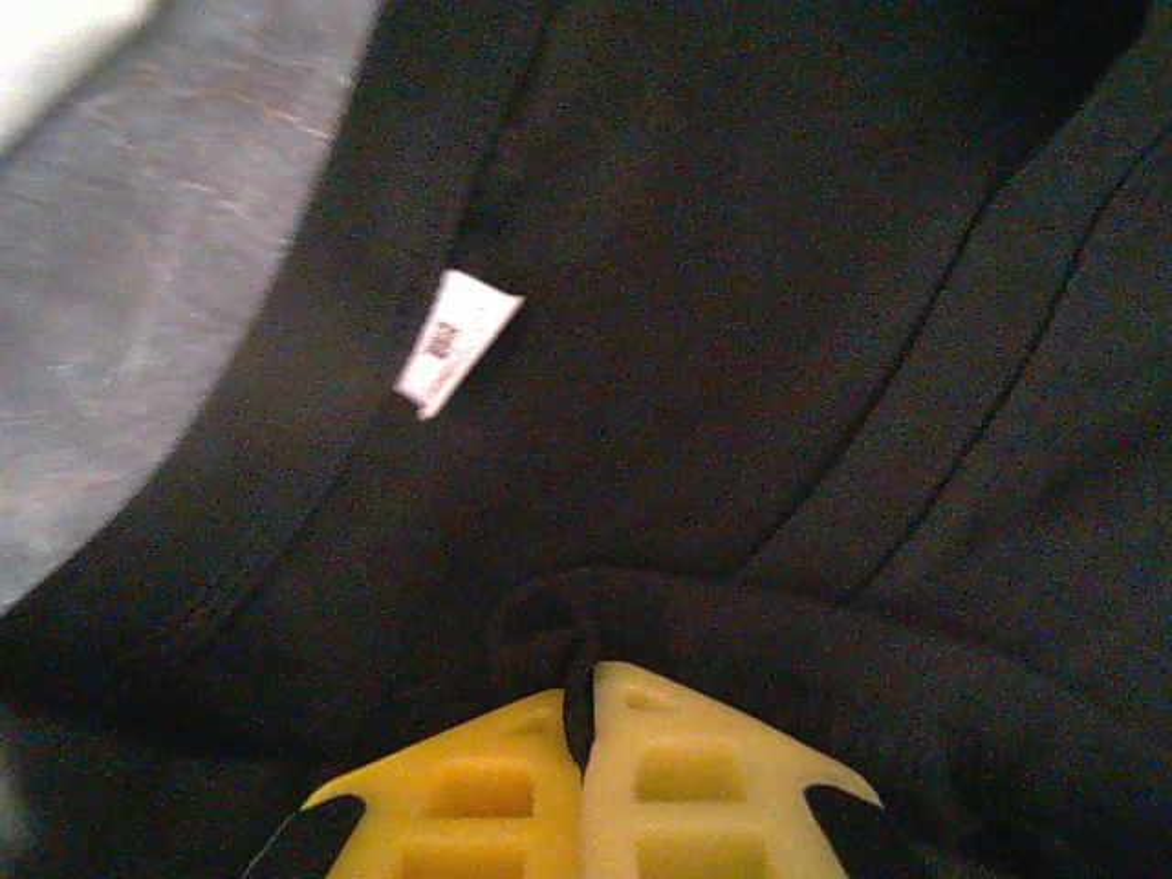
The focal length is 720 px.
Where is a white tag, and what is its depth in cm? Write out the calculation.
Pixel: (469, 315)
Edges: (428, 417), (484, 284)
Apparent size = √((484 - 428)² + (417 - 284)²) = 144 px
Physical size ≈ 2.1 cm
Distance from the camera = focal length · physical size / apparent size = 720 · 2.1 / 144 = 10.5 cm
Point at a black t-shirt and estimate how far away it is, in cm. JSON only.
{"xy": [808, 444], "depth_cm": 10.4}
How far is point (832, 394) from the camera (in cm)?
10.3
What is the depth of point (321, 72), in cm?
10.3
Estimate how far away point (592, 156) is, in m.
0.10
